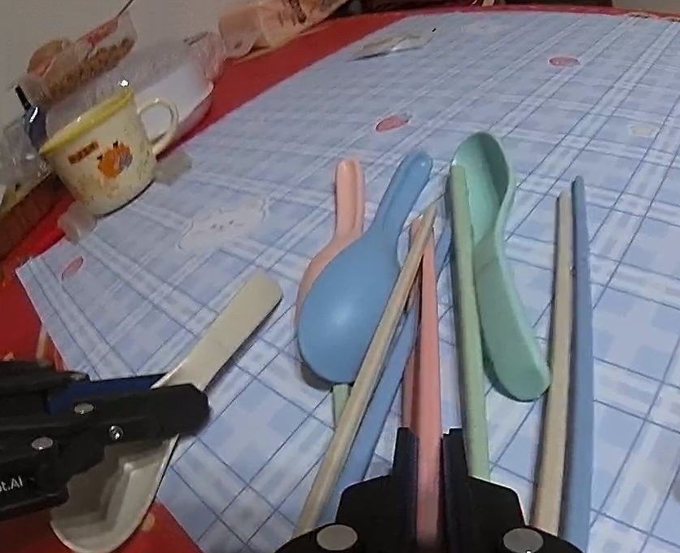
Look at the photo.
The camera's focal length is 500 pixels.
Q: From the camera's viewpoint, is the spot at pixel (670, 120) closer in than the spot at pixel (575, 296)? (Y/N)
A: N.
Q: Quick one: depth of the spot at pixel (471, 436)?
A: It's roughly 13.9 cm from the lens.
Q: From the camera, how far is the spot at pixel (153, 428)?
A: Roughly 16.6 cm from the viewpoint.
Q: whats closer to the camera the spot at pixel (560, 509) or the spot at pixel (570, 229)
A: The nearer one is the spot at pixel (560, 509).
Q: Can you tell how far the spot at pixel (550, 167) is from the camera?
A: 24.5 cm, roughly.
